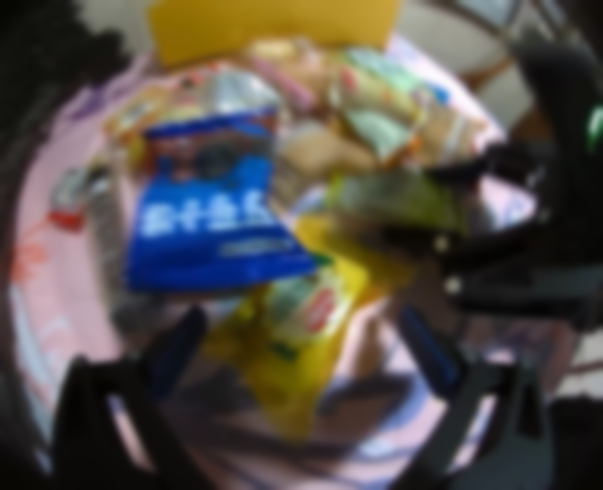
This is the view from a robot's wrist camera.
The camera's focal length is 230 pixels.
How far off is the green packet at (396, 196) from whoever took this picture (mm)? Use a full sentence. The green packet at (396, 196) is at a depth of 138 mm.
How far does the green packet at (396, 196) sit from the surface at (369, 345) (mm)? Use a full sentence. The distance separating the surface at (369, 345) and the green packet at (396, 196) is roughly 94 mm.
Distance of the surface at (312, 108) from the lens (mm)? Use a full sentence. The surface at (312, 108) has a depth from the camera of 161 mm.
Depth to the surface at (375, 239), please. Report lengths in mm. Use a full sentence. The range from the camera to the surface at (375, 239) is 149 mm.
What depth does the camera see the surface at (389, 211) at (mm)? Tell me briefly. The camera depth at the surface at (389, 211) is 133 mm.
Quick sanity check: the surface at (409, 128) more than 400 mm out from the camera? no
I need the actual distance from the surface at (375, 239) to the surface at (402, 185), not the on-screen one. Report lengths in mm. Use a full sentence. The actual distance between the surface at (375, 239) and the surface at (402, 185) is close to 42 mm.
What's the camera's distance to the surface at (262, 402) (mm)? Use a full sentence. From the lens, the surface at (262, 402) is about 108 mm away.
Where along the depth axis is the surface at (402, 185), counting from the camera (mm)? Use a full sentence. The surface at (402, 185) appears at a camera distance of 143 mm.
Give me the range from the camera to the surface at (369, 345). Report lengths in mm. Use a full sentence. The z-distance from the camera to the surface at (369, 345) is 125 mm.
